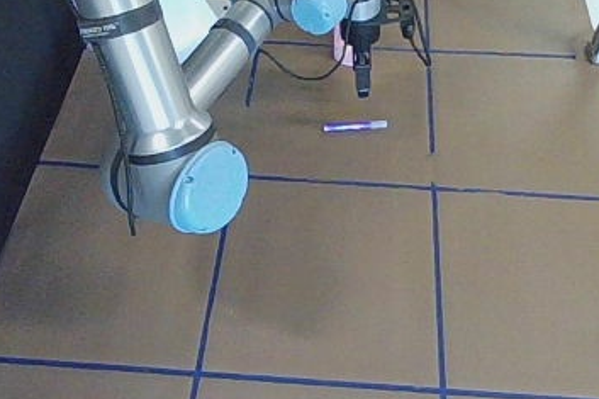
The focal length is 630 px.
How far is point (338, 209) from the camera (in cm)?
120.9
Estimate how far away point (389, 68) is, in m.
1.431
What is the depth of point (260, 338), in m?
1.058
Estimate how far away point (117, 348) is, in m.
1.048
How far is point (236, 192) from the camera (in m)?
0.797
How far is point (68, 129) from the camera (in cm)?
131.9
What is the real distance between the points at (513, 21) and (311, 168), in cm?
67.0
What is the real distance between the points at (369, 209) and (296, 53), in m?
0.461
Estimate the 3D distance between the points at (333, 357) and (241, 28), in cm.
55.3
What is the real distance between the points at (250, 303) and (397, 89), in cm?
60.0
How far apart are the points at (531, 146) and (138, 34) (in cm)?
89.7
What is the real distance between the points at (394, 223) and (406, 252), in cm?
6.4
